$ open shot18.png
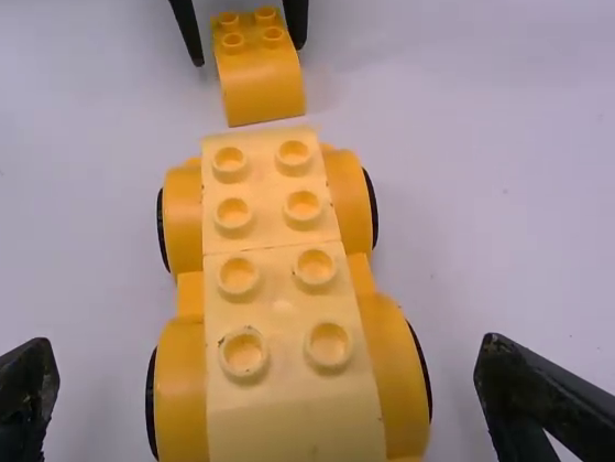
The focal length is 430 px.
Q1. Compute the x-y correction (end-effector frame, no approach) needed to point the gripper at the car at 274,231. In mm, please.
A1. right: 2; up: 23

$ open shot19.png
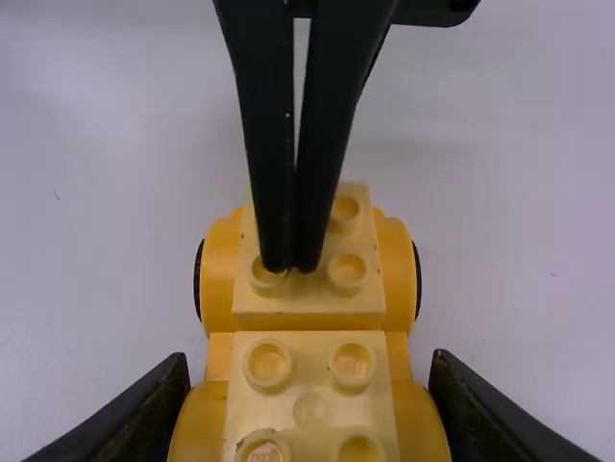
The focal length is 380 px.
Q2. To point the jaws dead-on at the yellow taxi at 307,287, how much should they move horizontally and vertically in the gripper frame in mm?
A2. left: 1; up: 28

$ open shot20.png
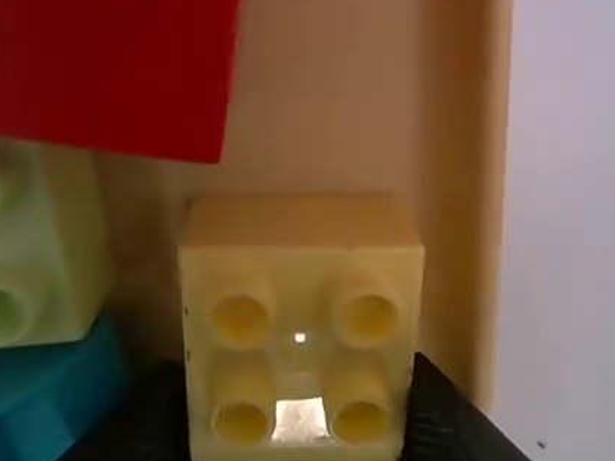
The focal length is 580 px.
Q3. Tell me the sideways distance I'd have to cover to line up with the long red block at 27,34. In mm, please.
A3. left: 25

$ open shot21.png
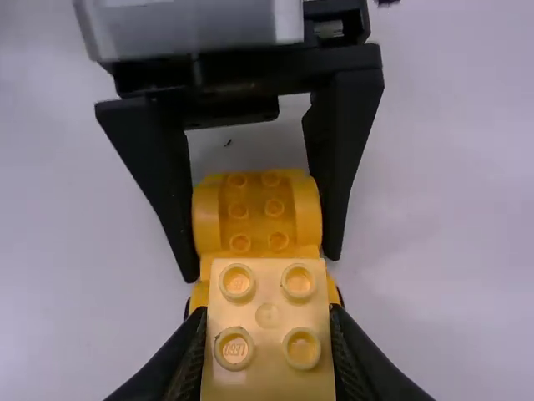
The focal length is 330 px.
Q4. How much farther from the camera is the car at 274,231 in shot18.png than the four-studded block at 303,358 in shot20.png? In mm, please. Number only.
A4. 21

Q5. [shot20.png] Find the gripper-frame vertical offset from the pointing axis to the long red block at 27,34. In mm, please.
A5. up: 61

